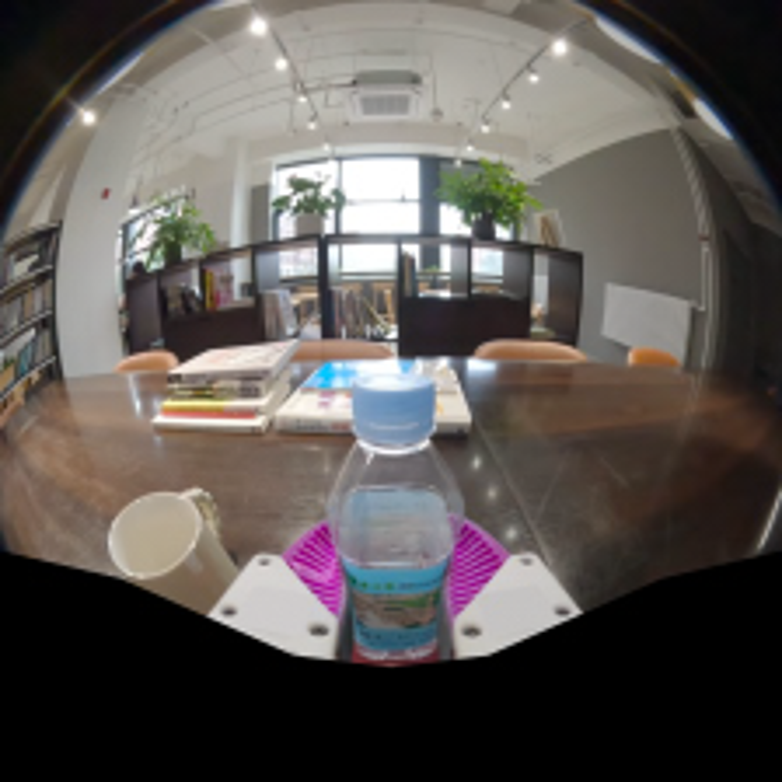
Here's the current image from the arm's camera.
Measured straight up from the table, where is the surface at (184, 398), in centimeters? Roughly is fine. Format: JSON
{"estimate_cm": 4}

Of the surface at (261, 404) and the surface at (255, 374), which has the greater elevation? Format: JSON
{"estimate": "surface at (255, 374)"}

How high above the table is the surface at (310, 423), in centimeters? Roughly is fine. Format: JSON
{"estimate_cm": 2}

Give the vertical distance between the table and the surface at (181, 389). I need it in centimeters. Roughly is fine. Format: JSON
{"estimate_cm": 5}

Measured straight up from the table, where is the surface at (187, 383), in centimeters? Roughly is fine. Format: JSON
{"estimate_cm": 6}

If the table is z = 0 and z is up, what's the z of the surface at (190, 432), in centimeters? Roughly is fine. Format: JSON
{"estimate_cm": 0}

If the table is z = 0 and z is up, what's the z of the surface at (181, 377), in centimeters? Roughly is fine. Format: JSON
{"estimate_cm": 7}

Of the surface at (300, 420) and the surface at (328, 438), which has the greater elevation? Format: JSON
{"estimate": "surface at (300, 420)"}

